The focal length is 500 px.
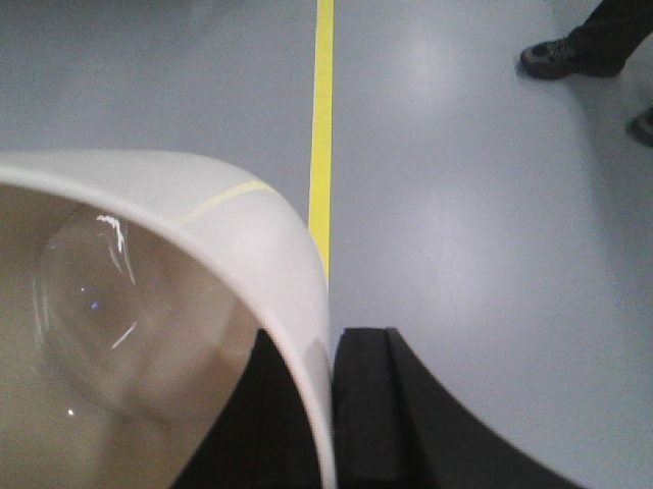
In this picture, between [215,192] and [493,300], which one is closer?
[215,192]

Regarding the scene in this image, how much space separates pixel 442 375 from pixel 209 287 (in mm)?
1015

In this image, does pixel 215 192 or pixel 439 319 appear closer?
pixel 215 192

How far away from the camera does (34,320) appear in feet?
0.601

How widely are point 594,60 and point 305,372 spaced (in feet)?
5.648

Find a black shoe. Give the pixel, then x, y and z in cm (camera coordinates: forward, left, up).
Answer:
(556, 53), at (153.6, -69.2, 52.8)

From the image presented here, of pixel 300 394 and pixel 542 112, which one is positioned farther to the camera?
pixel 542 112

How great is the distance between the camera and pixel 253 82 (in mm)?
1644

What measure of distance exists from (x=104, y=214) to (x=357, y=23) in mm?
1783

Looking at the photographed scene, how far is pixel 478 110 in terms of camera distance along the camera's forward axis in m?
1.534

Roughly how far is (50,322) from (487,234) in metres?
1.210

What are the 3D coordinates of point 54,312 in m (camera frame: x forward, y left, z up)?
(0.186, 0.099, -0.031)

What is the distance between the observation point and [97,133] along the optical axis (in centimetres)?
153.6

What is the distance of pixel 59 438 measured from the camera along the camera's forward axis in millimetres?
181

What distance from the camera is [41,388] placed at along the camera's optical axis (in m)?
0.184

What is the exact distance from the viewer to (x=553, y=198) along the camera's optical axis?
4.394ft

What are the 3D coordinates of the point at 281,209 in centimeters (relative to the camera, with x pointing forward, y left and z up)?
(15.6, 1.4, 0.6)

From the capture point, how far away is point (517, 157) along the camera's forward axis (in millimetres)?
1422
